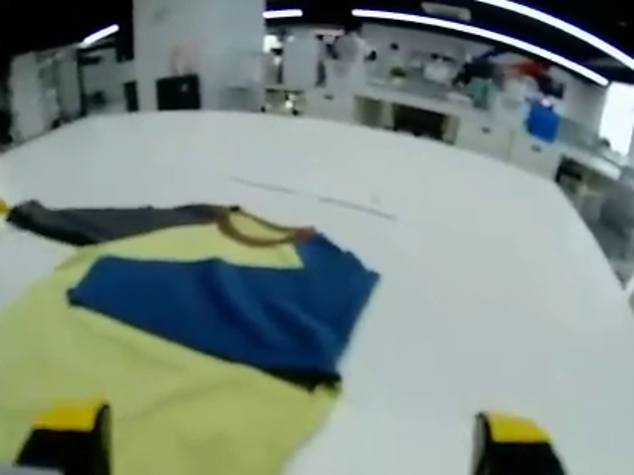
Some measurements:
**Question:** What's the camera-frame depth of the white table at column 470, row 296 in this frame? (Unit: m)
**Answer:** 0.324 m

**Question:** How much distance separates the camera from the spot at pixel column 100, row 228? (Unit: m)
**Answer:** 0.389 m

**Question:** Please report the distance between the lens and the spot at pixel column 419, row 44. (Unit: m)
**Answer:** 5.336 m

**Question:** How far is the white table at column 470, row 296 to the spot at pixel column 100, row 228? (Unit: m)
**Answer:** 0.498 m

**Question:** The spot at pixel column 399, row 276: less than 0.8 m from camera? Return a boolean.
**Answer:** true

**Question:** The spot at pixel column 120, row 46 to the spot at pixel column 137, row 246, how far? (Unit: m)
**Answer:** 3.402 m

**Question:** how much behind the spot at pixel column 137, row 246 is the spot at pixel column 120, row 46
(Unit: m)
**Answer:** 2.063 m

